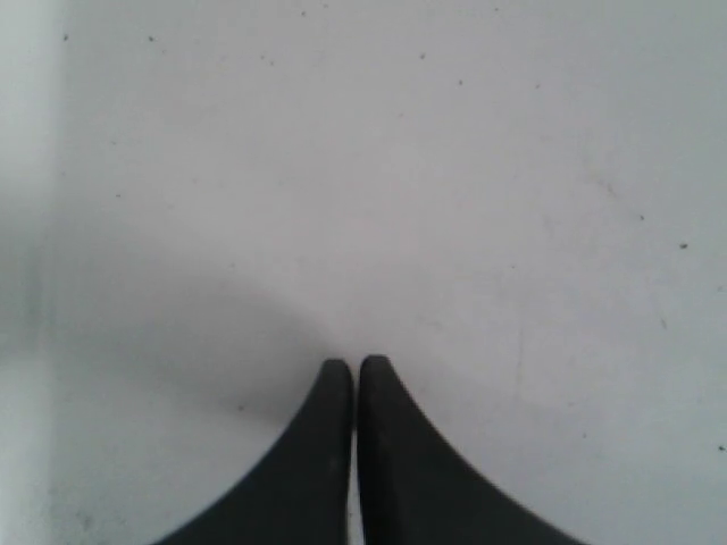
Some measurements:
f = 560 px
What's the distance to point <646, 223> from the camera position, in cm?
13.0 centimetres
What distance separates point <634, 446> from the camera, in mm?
127 millimetres
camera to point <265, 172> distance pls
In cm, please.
13.5 centimetres
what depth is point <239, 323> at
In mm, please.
133 millimetres
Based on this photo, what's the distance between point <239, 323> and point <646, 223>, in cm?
9.8 centimetres
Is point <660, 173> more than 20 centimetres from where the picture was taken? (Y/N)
N
